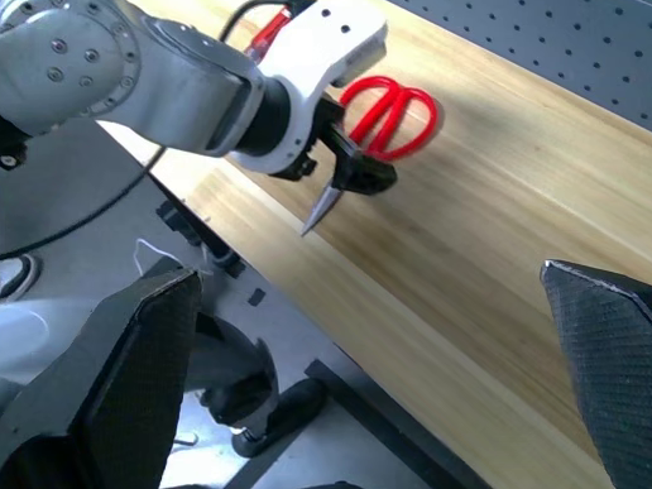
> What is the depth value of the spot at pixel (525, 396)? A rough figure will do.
~32 centimetres
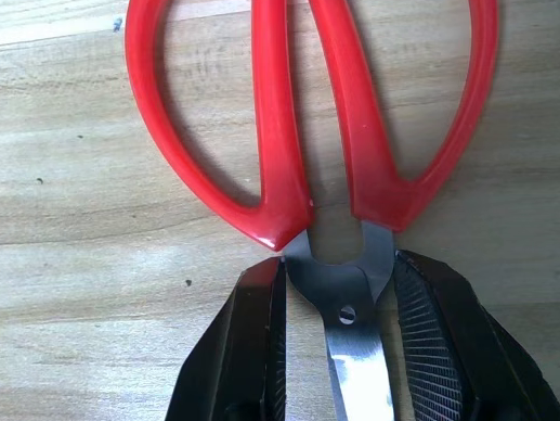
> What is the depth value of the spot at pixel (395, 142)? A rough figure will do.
~11 centimetres
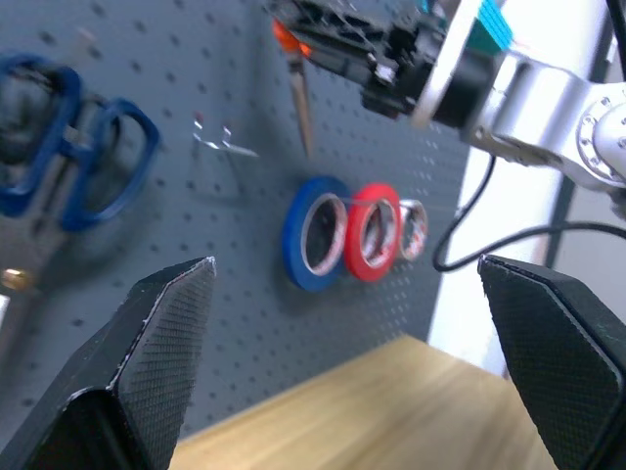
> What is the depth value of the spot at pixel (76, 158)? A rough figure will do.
~18 centimetres
